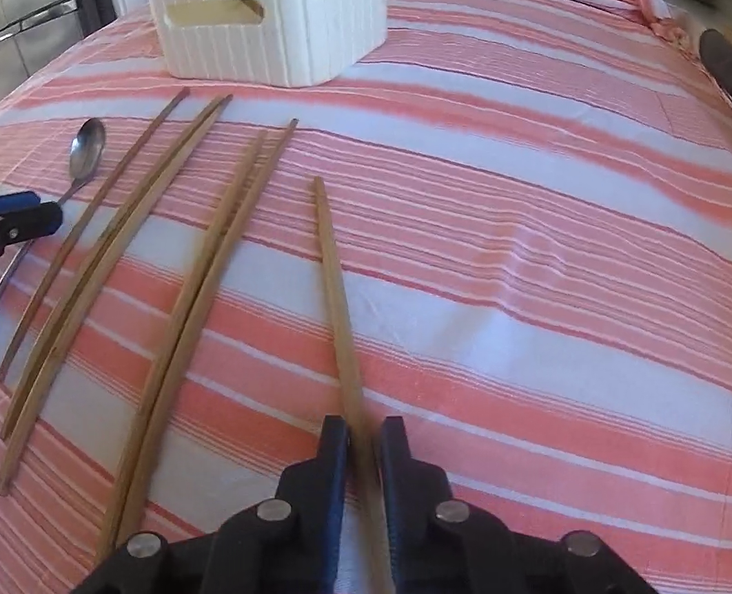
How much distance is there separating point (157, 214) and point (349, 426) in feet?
0.458

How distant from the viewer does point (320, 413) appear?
0.129 metres

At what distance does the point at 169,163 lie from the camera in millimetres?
204

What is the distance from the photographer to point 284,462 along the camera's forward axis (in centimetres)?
12.0

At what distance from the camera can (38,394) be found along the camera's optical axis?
0.128 m

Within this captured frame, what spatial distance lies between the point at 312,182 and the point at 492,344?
0.113 metres

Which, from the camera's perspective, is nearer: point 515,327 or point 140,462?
point 140,462

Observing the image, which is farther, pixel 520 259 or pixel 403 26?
pixel 403 26

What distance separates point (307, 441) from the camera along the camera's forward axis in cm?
12.4

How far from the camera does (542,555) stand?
0.066 m

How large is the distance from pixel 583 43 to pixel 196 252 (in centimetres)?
39.9

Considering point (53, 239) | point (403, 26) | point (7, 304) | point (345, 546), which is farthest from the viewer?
point (403, 26)

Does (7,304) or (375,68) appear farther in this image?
(375,68)

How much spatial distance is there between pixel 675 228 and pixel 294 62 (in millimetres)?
243

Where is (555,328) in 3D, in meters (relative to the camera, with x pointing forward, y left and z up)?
(0.144, -0.070, -0.011)

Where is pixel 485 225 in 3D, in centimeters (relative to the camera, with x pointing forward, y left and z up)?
(17.6, -5.1, 3.1)

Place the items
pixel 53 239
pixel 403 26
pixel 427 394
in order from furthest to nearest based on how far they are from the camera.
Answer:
pixel 403 26, pixel 53 239, pixel 427 394

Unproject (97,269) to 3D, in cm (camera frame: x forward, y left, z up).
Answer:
(16.3, 12.1, 1.4)

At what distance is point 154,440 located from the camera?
4.77 inches

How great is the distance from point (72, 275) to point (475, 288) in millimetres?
182

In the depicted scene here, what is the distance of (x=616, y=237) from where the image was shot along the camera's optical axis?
0.171 meters

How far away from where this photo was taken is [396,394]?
133mm

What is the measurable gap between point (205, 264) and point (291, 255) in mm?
36
